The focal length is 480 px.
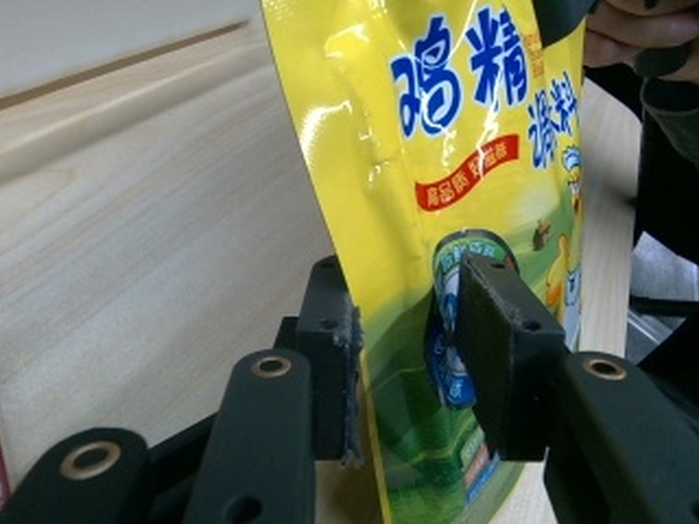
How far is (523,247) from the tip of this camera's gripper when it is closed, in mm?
35

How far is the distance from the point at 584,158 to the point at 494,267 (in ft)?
1.007

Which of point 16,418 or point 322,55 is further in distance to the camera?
point 16,418

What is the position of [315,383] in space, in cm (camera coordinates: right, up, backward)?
(-0.5, -1.9, -7.6)

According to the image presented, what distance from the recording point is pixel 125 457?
0.187ft

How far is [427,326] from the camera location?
10.0 cm

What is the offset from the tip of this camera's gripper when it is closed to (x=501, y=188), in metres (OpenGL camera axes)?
(0.024, 0.026, -0.003)

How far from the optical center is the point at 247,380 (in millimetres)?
67

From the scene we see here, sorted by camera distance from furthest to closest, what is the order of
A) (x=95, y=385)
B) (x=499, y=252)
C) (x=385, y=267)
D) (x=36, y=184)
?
(x=36, y=184)
(x=95, y=385)
(x=499, y=252)
(x=385, y=267)

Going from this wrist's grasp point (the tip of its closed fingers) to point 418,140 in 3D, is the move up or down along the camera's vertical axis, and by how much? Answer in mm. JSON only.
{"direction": "up", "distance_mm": 32}

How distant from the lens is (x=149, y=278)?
6.34 inches

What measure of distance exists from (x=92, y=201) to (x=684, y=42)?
9.56 inches

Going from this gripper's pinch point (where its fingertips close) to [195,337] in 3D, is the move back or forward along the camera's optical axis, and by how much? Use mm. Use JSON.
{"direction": "forward", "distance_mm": 42}

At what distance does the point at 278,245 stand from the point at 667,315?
4.960 feet

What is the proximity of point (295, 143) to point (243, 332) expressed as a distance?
106 millimetres

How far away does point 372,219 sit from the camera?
3.56 inches

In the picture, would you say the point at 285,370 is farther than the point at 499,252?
No

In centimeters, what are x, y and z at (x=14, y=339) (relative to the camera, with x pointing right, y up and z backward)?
(-9.3, -2.2, -13.5)

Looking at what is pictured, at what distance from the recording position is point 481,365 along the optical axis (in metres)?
0.086

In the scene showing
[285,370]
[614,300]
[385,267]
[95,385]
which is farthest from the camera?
[614,300]

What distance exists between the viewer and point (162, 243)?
6.71 inches

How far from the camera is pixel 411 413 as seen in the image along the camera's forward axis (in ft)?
0.330

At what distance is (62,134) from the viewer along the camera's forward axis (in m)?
0.180

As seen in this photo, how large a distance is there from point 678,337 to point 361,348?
513 mm

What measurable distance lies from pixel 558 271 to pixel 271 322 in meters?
0.097

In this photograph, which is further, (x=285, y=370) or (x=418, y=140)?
(x=418, y=140)

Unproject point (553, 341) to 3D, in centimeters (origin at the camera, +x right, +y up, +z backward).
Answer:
(3.2, -1.3, -7.3)
